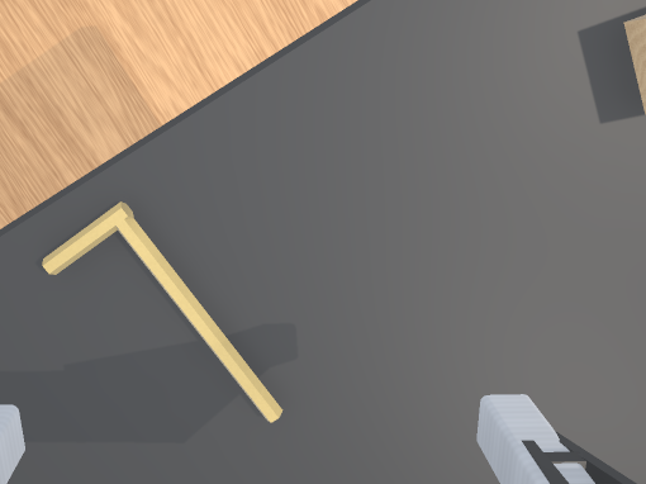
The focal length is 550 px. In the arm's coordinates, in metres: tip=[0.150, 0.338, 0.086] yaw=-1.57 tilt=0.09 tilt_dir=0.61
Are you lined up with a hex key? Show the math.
Hex key: at (172, 288)
Going straight down, the gripper lands at: (259, 309)
Offset right in the picture ~ -0.025 m
Offset up in the picture ~ 0.010 m
Picture right, in the arm's axes = (cos(yaw), sin(yaw)) = (cos(-1.57), sin(-1.57)) = (0.001, -1.000)
Picture up, in the arm's axes = (-sin(yaw), cos(yaw)) = (1.000, 0.001)
Move = offset right * picture right + offset up * picture up = -0.025 * (0.001, -1.000) + 0.010 * (1.000, 0.001) = (0.010, 0.025) m
New position = tip + move = (0.150, 0.338) + (0.010, 0.025) = (0.160, 0.363) m
Distance to move = sqrt(0.010**2 + 0.025**2) = 0.027 m
Lined up (within 0.02 m)? 0.027 >= 0.02, so no
